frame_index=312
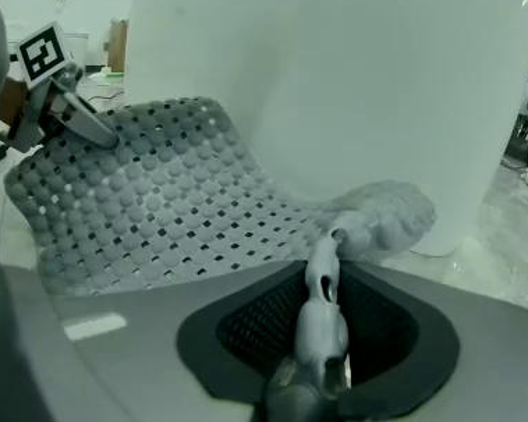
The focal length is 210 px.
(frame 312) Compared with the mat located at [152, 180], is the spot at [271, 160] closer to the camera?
No
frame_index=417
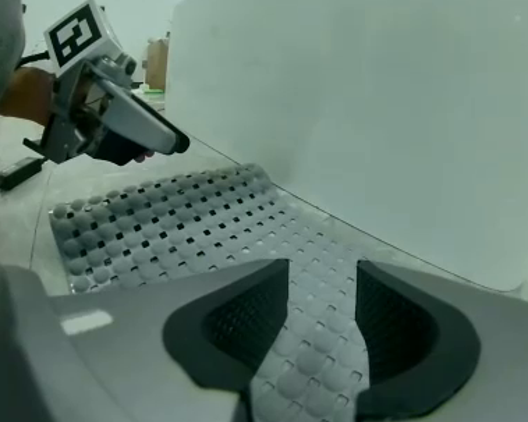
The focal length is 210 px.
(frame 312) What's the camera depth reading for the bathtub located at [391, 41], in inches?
Approximately 7.7 inches
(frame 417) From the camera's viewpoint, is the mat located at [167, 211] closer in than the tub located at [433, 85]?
No
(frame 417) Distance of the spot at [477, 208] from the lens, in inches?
Approximately 8.3 inches
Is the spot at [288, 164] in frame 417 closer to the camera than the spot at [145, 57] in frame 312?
Yes
